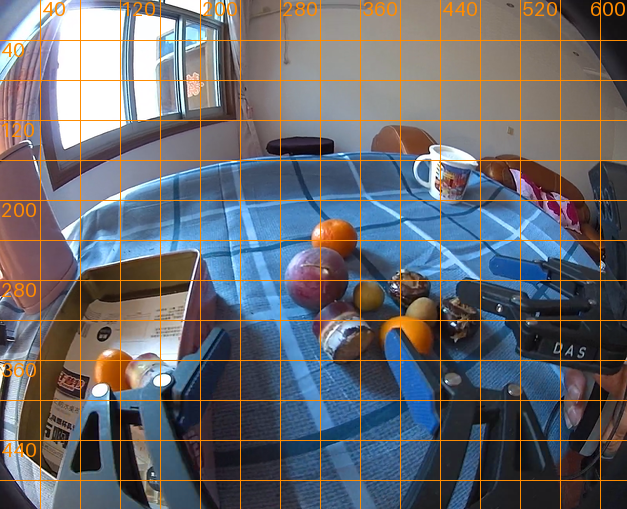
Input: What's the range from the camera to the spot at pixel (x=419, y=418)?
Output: I'd say 0.065 m.
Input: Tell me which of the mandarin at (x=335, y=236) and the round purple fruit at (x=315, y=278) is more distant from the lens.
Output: It's the mandarin.
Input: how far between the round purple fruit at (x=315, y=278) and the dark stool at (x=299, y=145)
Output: It comes to 1.939 m.
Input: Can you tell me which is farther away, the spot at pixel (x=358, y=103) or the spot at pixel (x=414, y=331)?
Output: Probably the spot at pixel (x=358, y=103).
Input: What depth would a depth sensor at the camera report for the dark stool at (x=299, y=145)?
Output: Somewhere near 1.814 m.
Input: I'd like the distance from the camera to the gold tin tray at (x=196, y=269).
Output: It's roughly 0.165 m from the lens.
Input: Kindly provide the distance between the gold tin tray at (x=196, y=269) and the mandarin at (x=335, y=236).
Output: They're about 0.136 m apart.
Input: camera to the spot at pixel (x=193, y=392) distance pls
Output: The depth is 0.070 m.
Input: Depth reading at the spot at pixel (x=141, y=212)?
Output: Maybe 0.307 m.
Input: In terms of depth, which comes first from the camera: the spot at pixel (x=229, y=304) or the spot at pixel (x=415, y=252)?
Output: The closer one is the spot at pixel (x=229, y=304).
